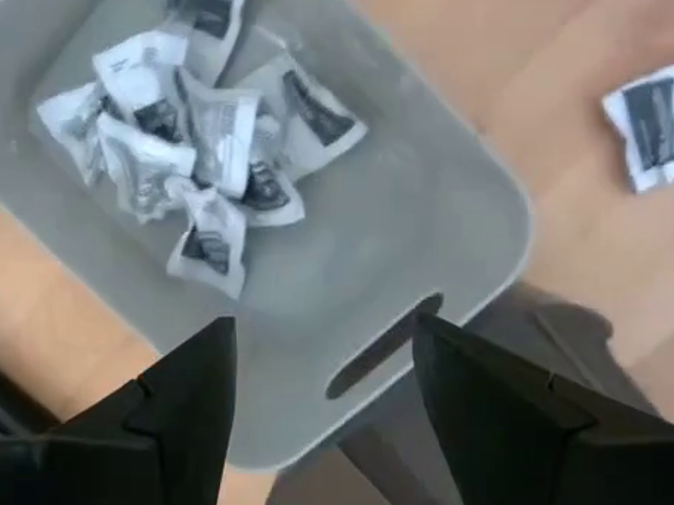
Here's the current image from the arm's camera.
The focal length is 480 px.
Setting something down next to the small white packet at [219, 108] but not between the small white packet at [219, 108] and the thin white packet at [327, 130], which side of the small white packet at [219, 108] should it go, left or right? Left.
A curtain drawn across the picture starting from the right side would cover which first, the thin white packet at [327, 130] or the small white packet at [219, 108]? The thin white packet.
